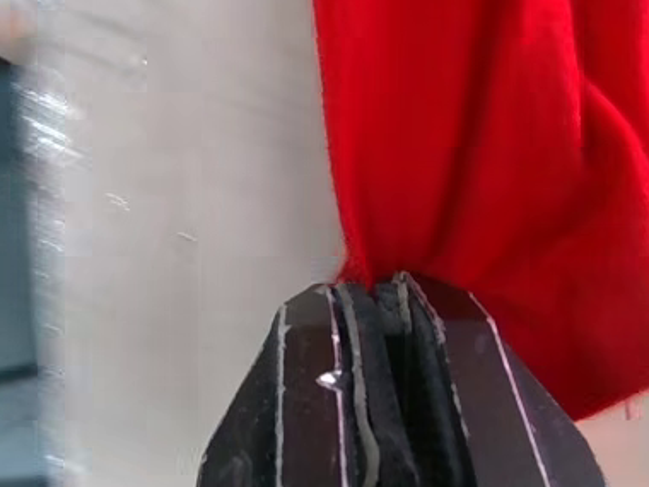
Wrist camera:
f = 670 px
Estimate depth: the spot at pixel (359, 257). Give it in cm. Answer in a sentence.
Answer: By my estimate, the spot at pixel (359, 257) is 9.8 cm from the camera.
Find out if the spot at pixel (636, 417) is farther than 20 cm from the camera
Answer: no
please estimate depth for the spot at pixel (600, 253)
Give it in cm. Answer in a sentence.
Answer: The spot at pixel (600, 253) is at a depth of 9.2 cm.
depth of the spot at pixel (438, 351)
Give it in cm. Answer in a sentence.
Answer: Seen from the camera, the spot at pixel (438, 351) lies at a depth of 7.4 cm.
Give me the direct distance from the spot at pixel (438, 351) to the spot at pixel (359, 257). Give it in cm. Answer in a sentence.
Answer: A string stretched from the spot at pixel (438, 351) to the spot at pixel (359, 257) would measure 2.7 cm.
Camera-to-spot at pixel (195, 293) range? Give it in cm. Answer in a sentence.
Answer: The camera is separated from the spot at pixel (195, 293) by 11.2 cm.
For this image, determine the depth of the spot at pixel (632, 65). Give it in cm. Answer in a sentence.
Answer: From the lens, the spot at pixel (632, 65) is about 9.3 cm away.
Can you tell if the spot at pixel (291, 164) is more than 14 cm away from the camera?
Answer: no
